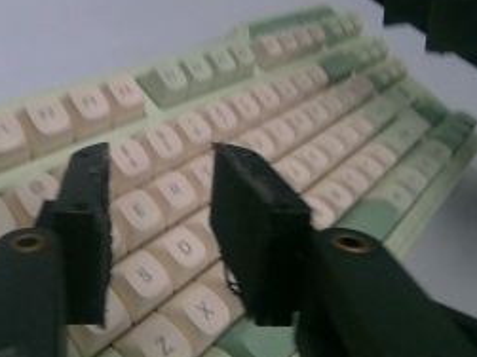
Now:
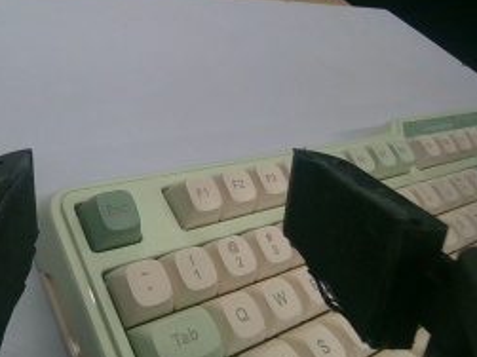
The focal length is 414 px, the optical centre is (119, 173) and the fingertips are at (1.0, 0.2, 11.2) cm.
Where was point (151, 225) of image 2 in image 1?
out of view
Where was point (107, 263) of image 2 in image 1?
out of view
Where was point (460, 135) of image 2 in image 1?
[302, 32]
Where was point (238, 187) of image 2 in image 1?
[47, 117]
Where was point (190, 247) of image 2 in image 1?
out of view
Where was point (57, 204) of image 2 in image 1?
out of view
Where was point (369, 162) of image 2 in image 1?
[206, 69]
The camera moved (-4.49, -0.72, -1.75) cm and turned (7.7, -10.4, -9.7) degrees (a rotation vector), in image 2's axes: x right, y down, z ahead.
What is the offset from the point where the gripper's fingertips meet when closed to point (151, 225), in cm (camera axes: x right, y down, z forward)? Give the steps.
Same point in image 1: out of view, so can't triangulate
Depth ≈ 15.4 cm
Right of the camera = (x - centre x) · depth / focal length = (151 - 119) · 15.4 / 414 = 1.2 cm
Down from the camera = (y - centre y) · depth / focal length = (225 - 173) · 15.4 / 414 = 1.9 cm
From the fingertips = (right, down, depth) - fingertips = (1.2, 1.9, 15.4) - (1.0, 0.2, 11.2) = (0.2, 1.7, 4.2) cm
Between the fingers? no
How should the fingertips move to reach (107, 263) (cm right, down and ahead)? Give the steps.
Same point in image 1: out of view, so can't triangulate
Depth ≈ 13.8 cm
Right of the camera = (x - centre x) · depth / focal length = (107 - 119) · 13.8 / 414 = -0.4 cm
Down from the camera = (y - centre y) · depth / focal length = (263 - 173) · 13.8 / 414 = 3.0 cm
From the fingertips = (right, down, depth) - fingertips = (-0.4, 3.0, 13.8) - (1.0, 0.2, 11.2) = (-1.4, 2.8, 2.6) cm
Between the fingers? no
